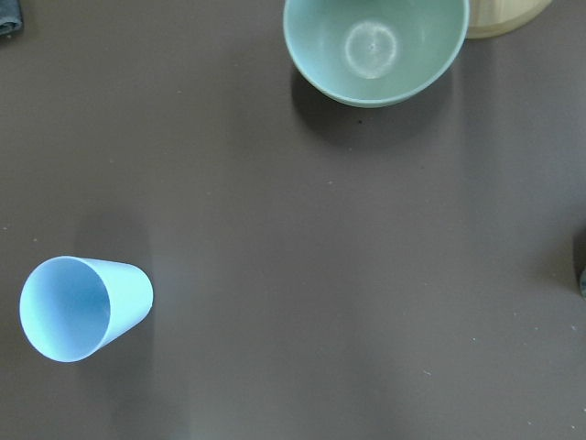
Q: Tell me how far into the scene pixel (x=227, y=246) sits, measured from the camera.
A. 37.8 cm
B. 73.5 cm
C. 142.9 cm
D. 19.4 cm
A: A. 37.8 cm
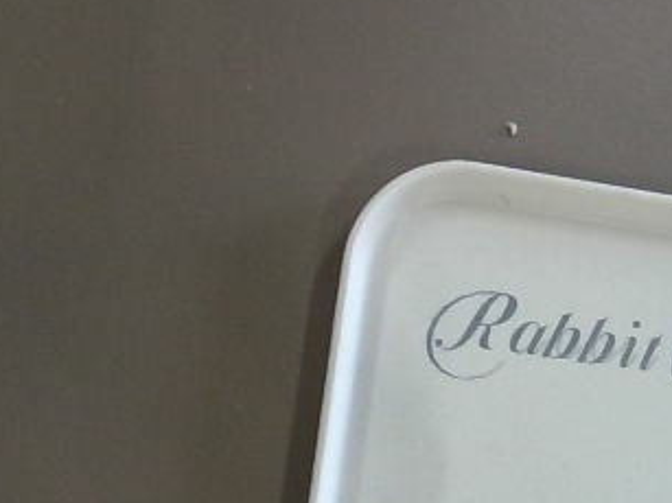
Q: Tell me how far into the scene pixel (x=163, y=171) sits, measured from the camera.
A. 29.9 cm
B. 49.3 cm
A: A. 29.9 cm
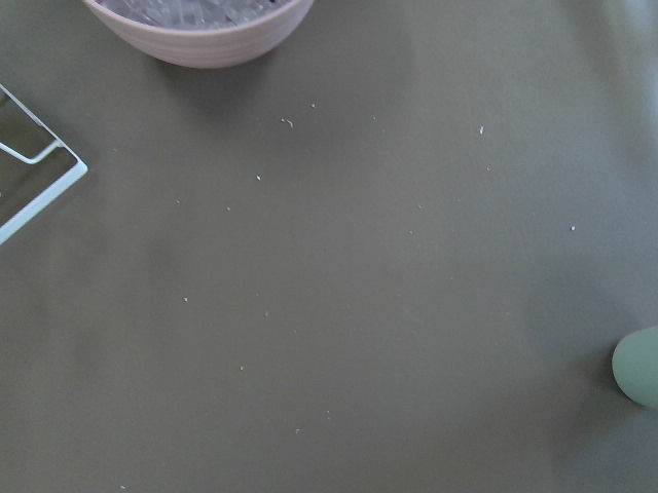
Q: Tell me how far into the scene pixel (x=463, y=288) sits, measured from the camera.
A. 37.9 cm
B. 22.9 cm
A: A. 37.9 cm
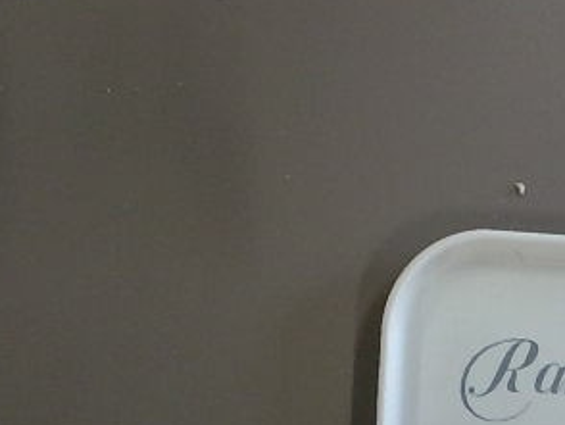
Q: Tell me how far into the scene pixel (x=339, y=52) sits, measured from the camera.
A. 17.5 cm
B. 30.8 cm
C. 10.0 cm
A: B. 30.8 cm
